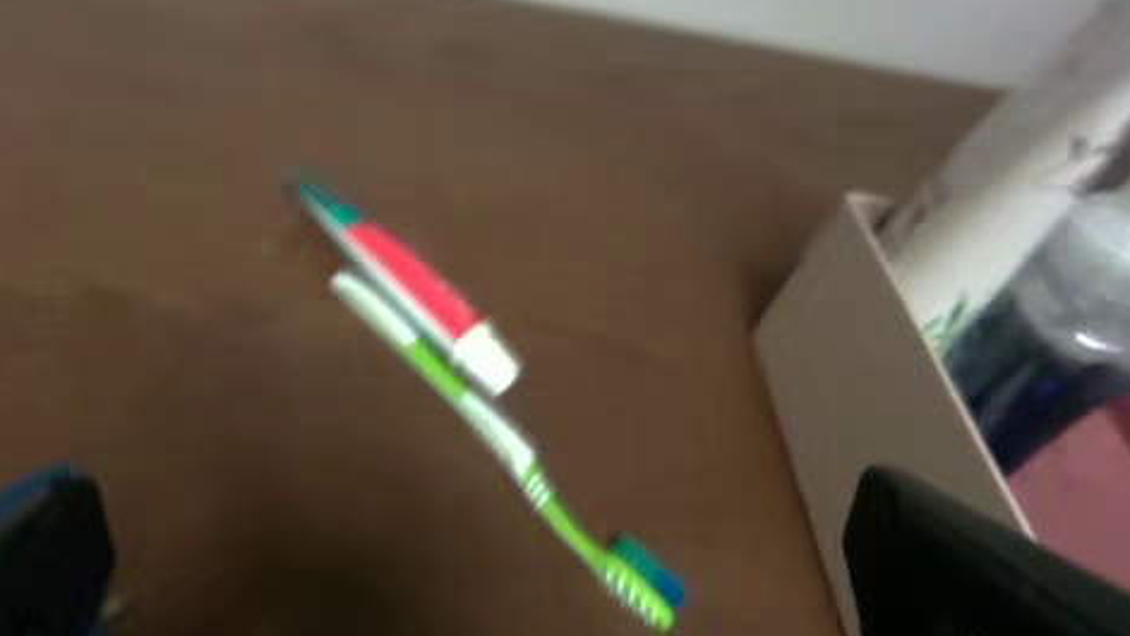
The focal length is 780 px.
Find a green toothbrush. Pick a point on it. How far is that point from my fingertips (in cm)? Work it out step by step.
Where the fingertips would meet: pixel (451, 510), depth ~ 9.5 cm
Green toothbrush: pixel (622, 565), depth ~ 26.9 cm
Ahead = object depth - fingertip depth = 26.9 - 9.5 = 17.4 cm
Right of the fingertips ~ 5.7 cm
Down from the fingertips ~ 8.1 cm
Straight-line distance = sqrt(ahead**2 + right**2 + down**2) = sqrt(17.4**2 + 5.7**2 + 8.1**2) = 20.0 cm
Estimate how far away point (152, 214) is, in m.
0.36
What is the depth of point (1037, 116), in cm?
25.5
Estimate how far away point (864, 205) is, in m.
0.32
